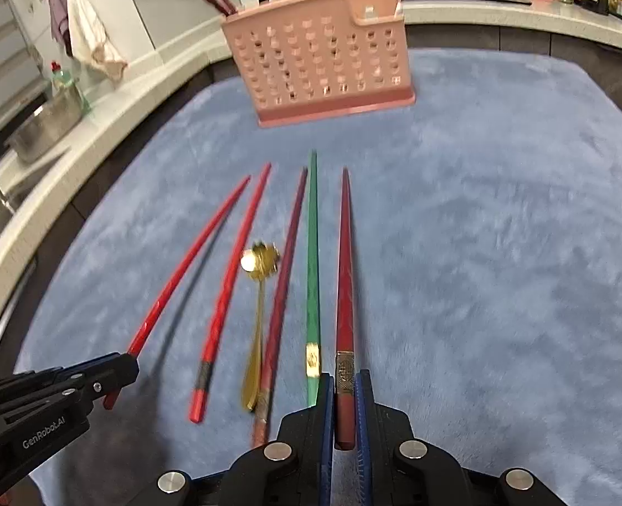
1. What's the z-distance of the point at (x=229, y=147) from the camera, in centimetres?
38.8
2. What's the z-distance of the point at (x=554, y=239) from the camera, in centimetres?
18.9
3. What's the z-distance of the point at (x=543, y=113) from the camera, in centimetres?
28.7
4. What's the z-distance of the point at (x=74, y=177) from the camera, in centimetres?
44.1
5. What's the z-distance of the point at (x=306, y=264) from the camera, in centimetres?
23.5
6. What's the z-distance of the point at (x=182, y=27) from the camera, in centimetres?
81.4
